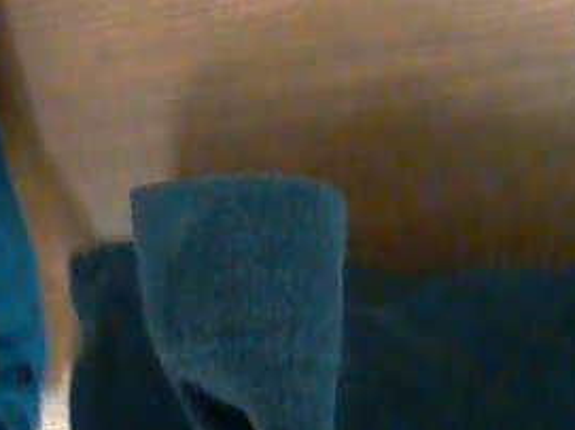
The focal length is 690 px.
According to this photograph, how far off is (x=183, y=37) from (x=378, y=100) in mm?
56

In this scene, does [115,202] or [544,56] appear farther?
[115,202]

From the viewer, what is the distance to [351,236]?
200 millimetres

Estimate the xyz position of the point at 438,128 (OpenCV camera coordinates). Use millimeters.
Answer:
(42, -24, 191)

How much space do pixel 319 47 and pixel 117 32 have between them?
56 mm

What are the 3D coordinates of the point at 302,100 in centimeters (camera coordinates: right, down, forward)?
(0.4, -3.1, 19.5)

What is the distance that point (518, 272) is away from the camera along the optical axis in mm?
193

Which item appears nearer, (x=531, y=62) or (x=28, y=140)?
(x=531, y=62)

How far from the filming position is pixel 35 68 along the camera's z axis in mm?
204

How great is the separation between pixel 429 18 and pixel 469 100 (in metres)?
0.024

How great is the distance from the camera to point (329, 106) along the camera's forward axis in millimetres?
194

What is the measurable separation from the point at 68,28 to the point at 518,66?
0.406 feet

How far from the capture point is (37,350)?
0.212 meters

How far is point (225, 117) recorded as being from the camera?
0.199m

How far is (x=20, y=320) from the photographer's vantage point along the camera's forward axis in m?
0.207

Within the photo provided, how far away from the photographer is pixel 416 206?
7.73 inches

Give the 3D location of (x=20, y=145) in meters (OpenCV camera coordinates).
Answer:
(-0.078, -0.020, 0.209)

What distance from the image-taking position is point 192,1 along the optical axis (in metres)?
0.194

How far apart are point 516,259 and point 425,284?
0.089 ft

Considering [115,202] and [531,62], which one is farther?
[115,202]

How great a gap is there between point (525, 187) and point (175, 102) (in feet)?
0.332
